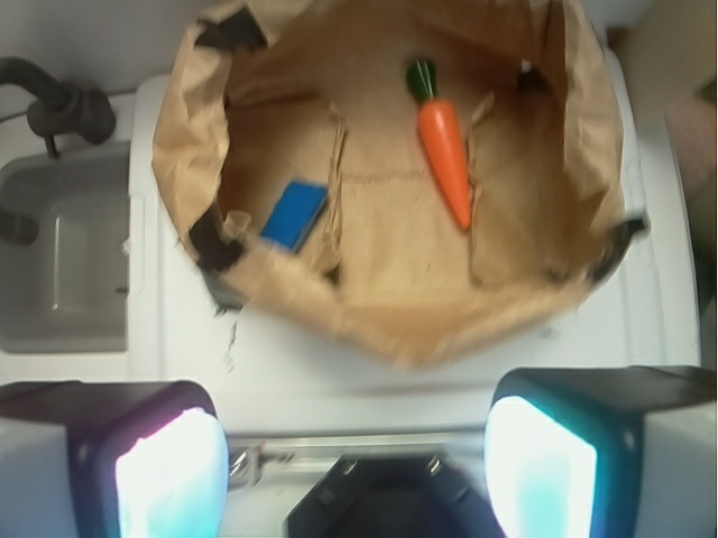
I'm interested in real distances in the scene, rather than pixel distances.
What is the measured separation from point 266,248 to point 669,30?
31.4 centimetres

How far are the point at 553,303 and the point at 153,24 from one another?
317mm

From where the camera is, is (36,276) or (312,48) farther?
(36,276)

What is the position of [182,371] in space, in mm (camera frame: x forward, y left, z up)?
(283, 123, -75)

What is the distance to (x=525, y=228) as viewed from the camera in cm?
27.7

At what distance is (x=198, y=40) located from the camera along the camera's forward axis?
185mm

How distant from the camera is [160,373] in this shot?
0.925 ft

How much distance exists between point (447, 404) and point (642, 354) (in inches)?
6.08

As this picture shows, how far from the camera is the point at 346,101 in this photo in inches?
11.50

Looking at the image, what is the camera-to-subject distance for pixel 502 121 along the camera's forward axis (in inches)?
10.96

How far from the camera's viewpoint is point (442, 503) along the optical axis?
24.1 centimetres

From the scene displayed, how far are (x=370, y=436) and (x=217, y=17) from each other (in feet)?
0.931

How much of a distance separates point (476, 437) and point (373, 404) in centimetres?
7.8

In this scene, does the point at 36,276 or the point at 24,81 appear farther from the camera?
the point at 36,276

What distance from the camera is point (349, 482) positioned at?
0.251m

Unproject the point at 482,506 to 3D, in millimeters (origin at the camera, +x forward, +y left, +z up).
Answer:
(236, -94, -154)

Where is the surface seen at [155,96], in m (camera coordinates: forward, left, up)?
(0.301, 0.157, 0.150)

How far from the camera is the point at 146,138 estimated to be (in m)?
0.298

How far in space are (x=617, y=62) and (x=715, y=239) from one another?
0.877 feet

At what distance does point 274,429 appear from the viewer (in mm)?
274
